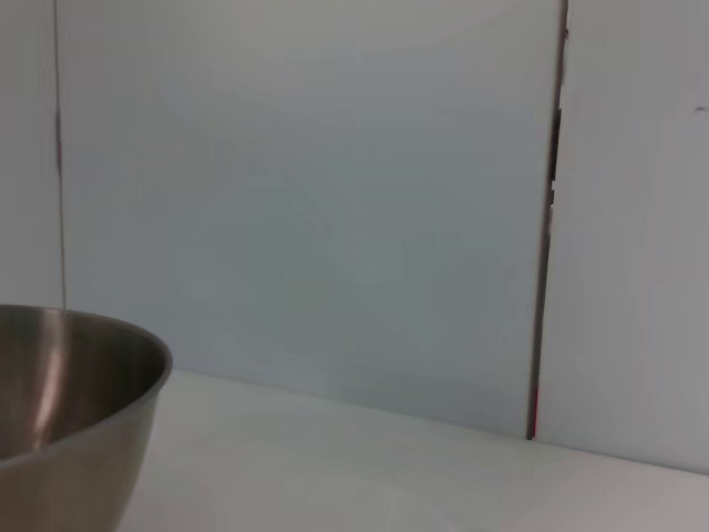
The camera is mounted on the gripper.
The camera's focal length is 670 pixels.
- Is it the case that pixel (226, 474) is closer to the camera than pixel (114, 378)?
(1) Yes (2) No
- 2
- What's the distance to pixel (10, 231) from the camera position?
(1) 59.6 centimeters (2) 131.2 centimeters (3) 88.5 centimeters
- 1
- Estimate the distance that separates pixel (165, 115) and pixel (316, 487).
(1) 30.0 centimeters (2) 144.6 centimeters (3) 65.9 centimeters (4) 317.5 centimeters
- 1
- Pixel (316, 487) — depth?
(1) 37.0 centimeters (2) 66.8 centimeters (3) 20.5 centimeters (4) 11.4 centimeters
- 1
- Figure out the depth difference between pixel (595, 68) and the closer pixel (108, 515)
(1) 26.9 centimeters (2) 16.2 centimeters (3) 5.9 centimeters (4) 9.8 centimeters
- 2
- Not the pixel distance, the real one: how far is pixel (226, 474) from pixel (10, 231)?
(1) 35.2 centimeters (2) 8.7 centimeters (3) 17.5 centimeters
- 1
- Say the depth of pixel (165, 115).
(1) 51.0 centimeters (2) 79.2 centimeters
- 1
